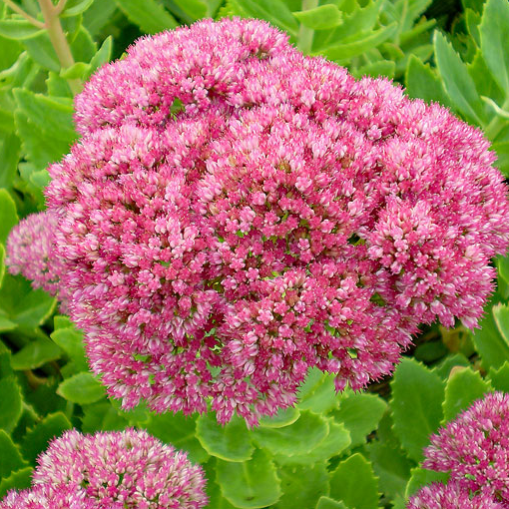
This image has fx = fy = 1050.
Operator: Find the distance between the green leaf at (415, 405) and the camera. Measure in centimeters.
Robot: ~40.0 centimetres
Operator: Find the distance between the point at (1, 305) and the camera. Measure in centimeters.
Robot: ~43.7 centimetres
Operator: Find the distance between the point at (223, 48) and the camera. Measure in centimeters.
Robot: ~36.9 centimetres
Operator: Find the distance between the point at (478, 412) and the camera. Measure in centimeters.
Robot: ~37.0 centimetres
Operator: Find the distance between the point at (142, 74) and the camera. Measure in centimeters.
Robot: ~36.5 centimetres
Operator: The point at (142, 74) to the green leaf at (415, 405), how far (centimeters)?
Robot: ~16.0 centimetres
